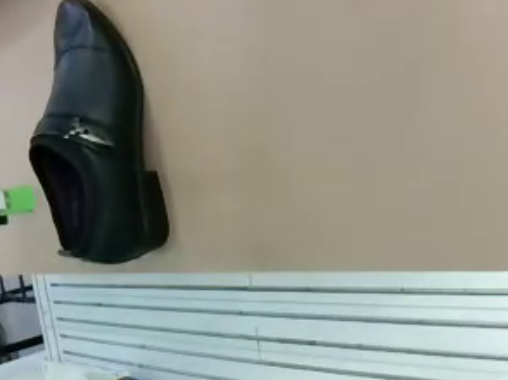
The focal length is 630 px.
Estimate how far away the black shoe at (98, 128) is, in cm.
58.5
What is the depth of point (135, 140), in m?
0.566
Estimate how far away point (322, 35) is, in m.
0.427
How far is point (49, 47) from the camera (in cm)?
66.7
